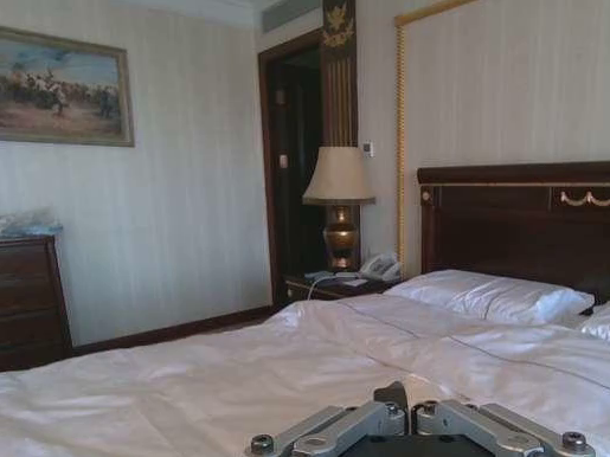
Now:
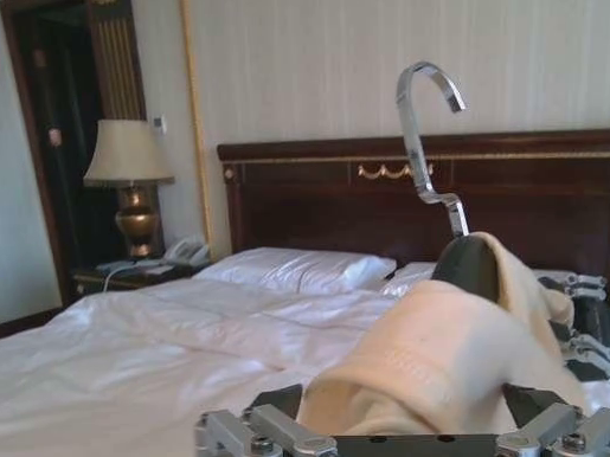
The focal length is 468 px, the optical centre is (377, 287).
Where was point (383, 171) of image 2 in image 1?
[589, 197]
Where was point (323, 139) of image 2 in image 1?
[525, 163]
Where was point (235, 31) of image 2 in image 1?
[445, 61]
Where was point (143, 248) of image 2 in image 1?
[343, 260]
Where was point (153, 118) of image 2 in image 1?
[363, 145]
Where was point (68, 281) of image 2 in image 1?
[280, 284]
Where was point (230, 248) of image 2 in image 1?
[420, 267]
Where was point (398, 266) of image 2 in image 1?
[597, 303]
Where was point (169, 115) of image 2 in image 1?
[377, 141]
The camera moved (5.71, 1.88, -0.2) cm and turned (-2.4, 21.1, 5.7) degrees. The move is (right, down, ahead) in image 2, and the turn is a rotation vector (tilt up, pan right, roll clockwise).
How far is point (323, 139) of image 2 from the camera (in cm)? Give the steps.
Match in image 1: (525, 163)
Lens distortion: small
Without the rotation = (525, 163) rotated by (2.4, -21.1, -5.7) degrees = (335, 142)
Parallax in x = 335 - 323 = 12 px
Pixels from centre = 335 - 377 = -42 px
Depth = (focal length * move right - pixels from centre * move ahead) / parallax = (468 * 5.71 - (-42) * (-0.2)) / 12 = (2672.28 - 8.4) / 12 = 2663.88 / 12 = 222.0 cm
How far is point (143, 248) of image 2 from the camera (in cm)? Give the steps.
Match in image 1: (343, 260)
Lens distortion: small
Without the rotation = (343, 260) rotated by (2.4, -21.1, -5.7) degrees = (152, 249)
Parallax in x = 152 - 143 = 9 px, too small to triangulate
Estimated depth ≈ 255.6 cm
